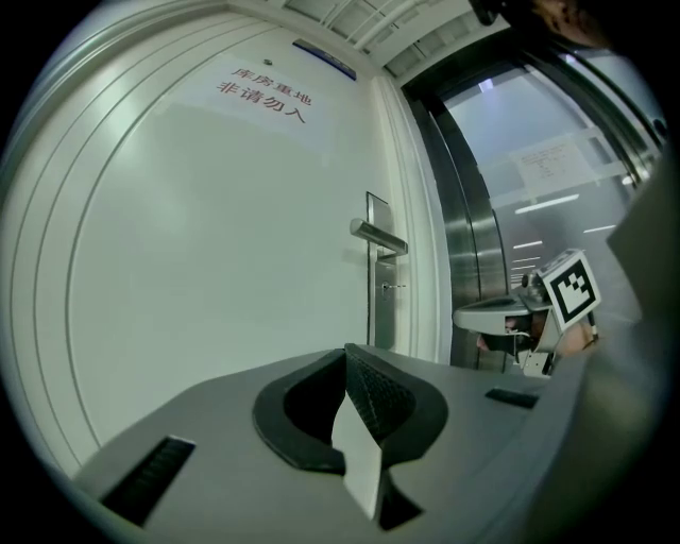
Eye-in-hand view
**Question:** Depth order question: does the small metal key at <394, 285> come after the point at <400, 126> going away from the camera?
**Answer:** No

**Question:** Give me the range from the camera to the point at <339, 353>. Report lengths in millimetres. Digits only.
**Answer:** 98

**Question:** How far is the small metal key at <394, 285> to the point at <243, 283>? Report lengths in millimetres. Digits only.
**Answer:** 270

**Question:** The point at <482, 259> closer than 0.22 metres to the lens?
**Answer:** No

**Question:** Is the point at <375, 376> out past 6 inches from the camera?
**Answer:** No

